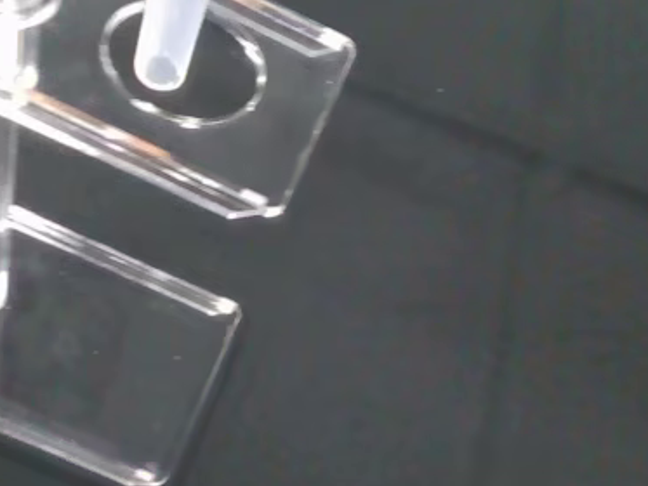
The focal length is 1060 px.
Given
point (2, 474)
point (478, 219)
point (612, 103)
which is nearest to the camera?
point (2, 474)

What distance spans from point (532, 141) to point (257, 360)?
0.740ft

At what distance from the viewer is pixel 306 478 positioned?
1.478 feet

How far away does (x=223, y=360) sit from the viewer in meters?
0.468

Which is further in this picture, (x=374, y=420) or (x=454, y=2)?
(x=454, y=2)

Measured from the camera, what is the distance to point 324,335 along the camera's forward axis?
49.2 centimetres

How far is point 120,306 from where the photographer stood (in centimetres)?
46.9

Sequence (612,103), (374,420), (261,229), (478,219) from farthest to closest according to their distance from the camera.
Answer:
(612,103)
(478,219)
(261,229)
(374,420)

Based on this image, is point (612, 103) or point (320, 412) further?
point (612, 103)

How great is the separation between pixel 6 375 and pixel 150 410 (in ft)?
0.196

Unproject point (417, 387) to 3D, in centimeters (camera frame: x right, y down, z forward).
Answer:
(4.4, 6.8, 49.2)

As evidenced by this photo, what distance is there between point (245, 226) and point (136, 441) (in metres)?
0.124

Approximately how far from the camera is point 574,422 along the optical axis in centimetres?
50.7

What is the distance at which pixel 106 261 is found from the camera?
1.573 feet

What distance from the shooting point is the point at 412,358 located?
500mm

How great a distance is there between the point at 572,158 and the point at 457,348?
0.158 metres

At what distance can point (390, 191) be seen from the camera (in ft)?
1.813

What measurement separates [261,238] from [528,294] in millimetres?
142

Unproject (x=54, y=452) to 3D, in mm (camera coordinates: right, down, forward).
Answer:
(-108, 84, 425)

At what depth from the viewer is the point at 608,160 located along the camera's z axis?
616mm

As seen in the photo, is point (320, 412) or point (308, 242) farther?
point (308, 242)

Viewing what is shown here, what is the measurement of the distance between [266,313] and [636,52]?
329 mm

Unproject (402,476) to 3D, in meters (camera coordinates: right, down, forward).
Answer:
(0.035, 0.104, 0.464)
